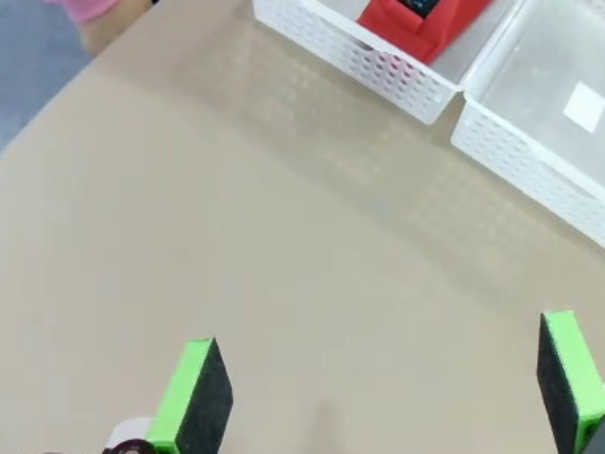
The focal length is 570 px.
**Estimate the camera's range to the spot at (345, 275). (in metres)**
0.428

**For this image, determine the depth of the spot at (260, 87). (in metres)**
0.480

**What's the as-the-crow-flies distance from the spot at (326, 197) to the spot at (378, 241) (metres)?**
0.054

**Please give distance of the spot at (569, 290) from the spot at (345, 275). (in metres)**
0.190

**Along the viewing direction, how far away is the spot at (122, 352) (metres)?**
0.392

